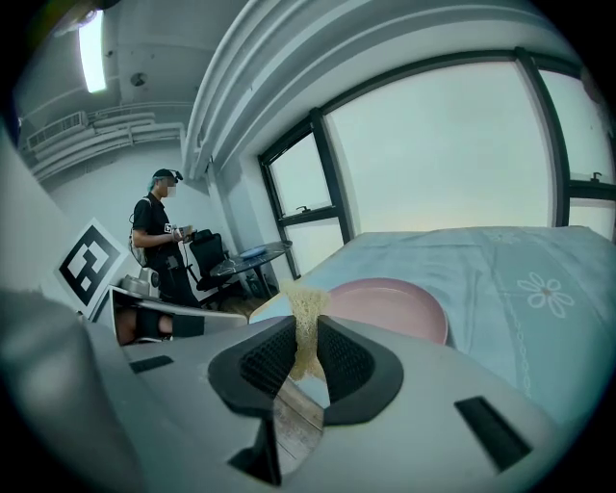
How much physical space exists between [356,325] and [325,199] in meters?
1.30

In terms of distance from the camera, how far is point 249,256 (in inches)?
45.85

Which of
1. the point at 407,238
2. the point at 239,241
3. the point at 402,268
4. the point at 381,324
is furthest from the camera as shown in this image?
the point at 239,241

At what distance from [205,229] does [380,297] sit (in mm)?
2332

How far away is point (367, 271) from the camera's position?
43.9cm

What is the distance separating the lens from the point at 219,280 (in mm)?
1658

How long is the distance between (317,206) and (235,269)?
3.011 feet

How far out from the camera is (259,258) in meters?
1.08

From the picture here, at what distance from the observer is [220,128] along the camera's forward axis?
103.0cm

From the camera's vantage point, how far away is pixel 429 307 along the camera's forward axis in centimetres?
20.7

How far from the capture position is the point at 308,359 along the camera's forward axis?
0.10 m

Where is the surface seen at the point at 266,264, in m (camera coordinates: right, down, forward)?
(-0.521, 0.257, 1.762)

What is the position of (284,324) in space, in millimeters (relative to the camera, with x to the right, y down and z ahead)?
(-16, 56, 92)

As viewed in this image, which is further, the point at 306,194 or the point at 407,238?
the point at 306,194

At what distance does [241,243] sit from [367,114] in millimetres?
2141

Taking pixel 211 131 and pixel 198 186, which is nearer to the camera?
pixel 211 131

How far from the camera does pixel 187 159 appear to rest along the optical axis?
125.7cm

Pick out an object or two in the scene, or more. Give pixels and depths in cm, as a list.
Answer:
- sponge (304,303): 10.4 cm
